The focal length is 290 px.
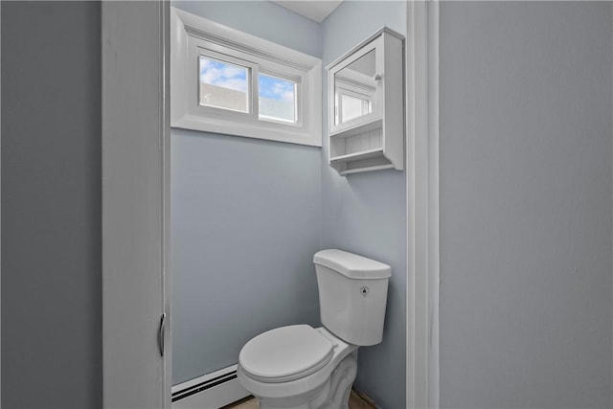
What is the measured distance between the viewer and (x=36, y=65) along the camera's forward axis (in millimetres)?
330

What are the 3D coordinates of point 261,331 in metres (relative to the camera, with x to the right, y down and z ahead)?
(-0.26, 0.72, 1.61)

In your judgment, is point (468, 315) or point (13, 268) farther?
point (468, 315)

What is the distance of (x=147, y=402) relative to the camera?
0.40 meters

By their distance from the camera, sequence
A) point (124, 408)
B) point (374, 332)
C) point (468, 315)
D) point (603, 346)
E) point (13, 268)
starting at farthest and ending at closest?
point (374, 332) > point (468, 315) > point (603, 346) > point (124, 408) > point (13, 268)

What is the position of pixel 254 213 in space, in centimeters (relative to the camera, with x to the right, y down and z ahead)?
(-29, 5, 159)

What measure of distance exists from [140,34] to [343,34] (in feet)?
4.90

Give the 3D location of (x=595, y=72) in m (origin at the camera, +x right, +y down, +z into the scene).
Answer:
(0.50, -0.23, 0.49)

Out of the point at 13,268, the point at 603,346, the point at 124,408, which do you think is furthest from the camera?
the point at 603,346

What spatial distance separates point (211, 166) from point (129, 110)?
1.12 metres

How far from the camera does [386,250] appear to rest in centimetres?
137

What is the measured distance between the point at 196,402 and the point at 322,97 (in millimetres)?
1798

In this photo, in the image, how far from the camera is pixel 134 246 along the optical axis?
39 cm

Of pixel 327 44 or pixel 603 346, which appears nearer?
pixel 603 346

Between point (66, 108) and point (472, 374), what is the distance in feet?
3.06

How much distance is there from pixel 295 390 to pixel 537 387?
79cm

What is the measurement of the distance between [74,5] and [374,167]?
1197 mm

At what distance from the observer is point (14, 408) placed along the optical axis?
325 millimetres

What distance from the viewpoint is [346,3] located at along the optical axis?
1.58 m

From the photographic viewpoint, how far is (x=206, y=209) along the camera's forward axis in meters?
1.46

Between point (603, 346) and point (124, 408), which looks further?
point (603, 346)

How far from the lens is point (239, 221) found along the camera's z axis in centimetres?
155

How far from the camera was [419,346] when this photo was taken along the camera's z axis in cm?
83
